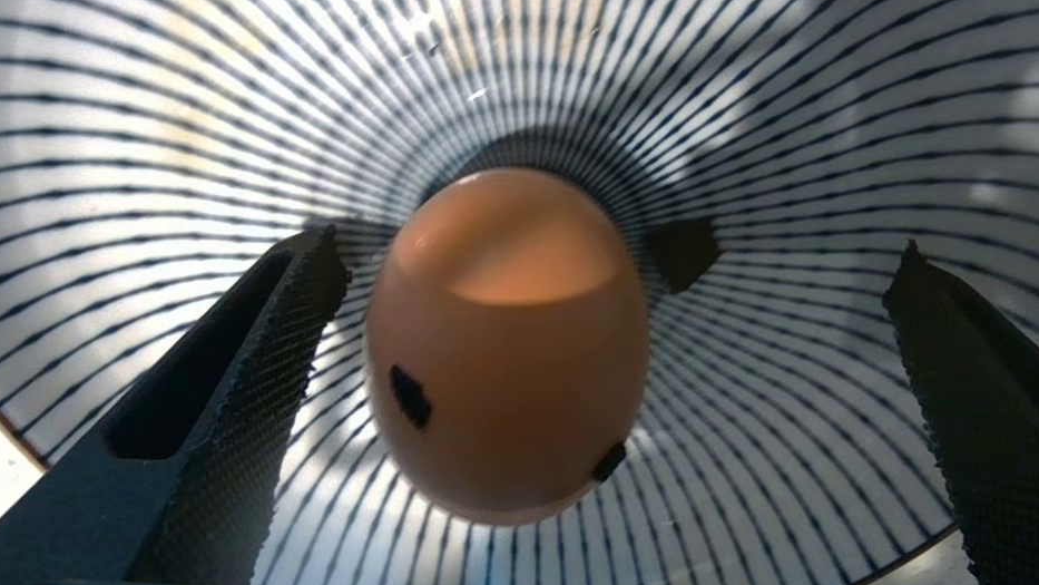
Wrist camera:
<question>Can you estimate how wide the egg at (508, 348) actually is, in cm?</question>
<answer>4.1 centimeters.</answer>
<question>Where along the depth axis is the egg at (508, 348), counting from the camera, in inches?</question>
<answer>3.8 inches.</answer>
